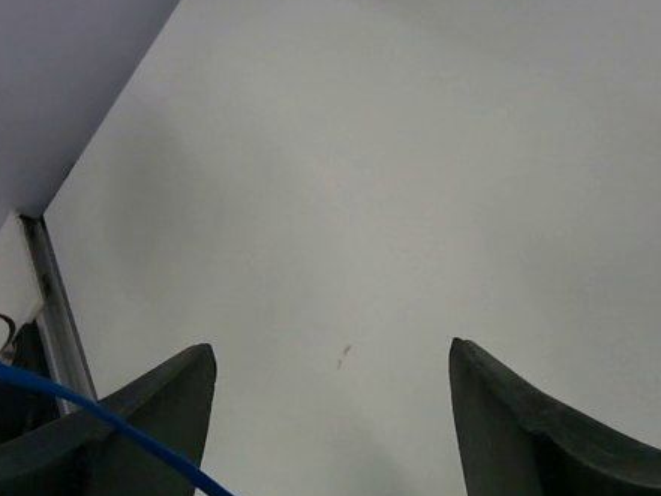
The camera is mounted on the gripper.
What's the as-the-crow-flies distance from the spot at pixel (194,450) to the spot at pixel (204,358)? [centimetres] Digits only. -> 2.1
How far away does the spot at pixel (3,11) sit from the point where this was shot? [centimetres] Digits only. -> 59.3
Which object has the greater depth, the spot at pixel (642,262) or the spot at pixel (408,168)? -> spot at pixel (408,168)
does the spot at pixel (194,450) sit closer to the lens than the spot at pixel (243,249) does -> Yes.
